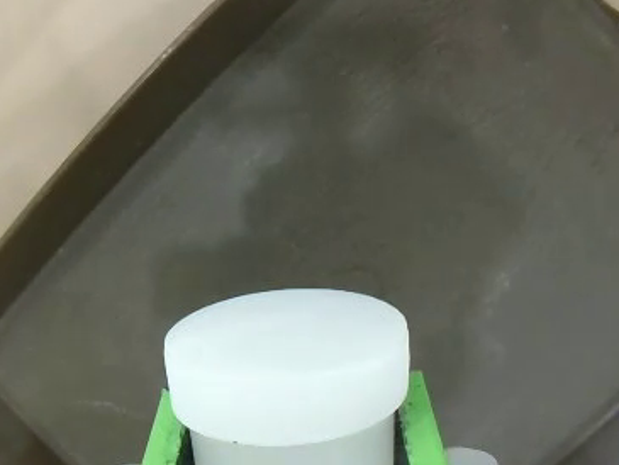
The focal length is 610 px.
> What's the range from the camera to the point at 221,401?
4.5 inches
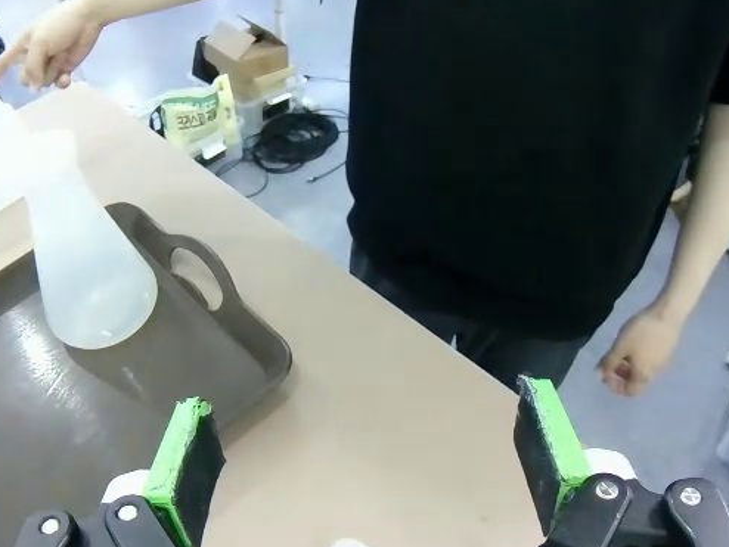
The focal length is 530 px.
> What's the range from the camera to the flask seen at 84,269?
14.5 inches
